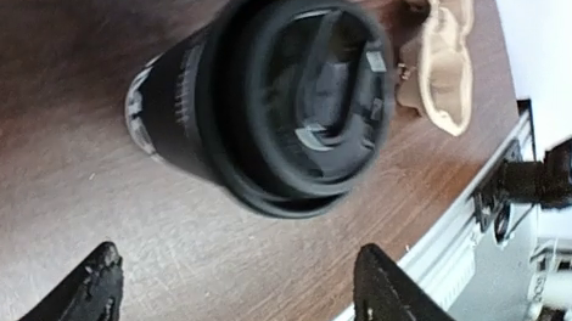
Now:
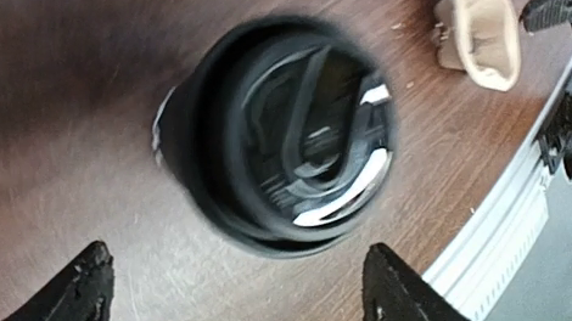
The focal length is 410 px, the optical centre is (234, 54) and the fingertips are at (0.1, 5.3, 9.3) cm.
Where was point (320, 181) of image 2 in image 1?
[325, 136]
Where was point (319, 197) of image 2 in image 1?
[323, 151]
